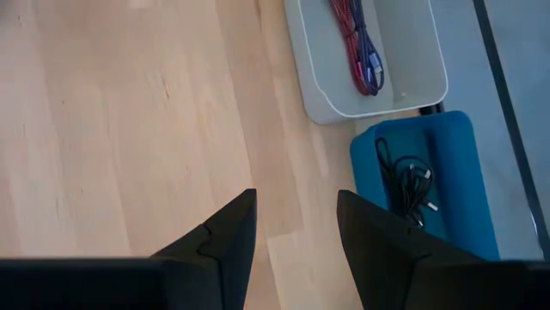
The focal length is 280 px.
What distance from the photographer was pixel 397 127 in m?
0.329

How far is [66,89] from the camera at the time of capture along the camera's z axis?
0.288 m

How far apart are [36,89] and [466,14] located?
1840 mm

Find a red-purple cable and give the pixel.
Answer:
[357, 43]

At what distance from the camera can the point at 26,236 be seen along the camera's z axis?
26.8 cm

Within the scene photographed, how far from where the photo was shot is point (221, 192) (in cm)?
31.1

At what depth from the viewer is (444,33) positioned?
55.55 inches

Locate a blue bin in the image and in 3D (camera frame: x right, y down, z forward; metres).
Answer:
[455, 147], at (0.218, -0.007, 0.332)

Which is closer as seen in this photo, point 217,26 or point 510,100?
point 217,26

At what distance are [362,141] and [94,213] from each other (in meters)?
0.291

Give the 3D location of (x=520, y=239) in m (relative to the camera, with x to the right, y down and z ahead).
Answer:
(1.244, 0.433, 1.393)

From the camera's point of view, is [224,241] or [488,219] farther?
[488,219]

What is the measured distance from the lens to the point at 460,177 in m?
0.331

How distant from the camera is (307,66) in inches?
11.64

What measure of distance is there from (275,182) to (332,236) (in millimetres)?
95

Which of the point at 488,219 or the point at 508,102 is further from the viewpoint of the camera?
the point at 508,102

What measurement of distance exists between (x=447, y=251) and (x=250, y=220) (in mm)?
53

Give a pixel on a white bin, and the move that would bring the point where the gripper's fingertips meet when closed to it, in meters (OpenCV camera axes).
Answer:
(310, 82), offset (0.029, -0.094, 0.188)

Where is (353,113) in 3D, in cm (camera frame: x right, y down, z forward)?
(10.0, -5.0, 34.8)

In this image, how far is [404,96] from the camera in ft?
1.138
